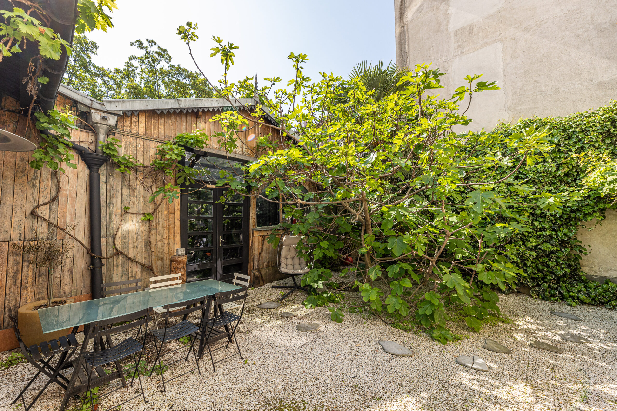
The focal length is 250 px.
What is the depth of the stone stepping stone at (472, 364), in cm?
266.0
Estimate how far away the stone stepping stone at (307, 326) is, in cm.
358.4
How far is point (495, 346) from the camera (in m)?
2.998
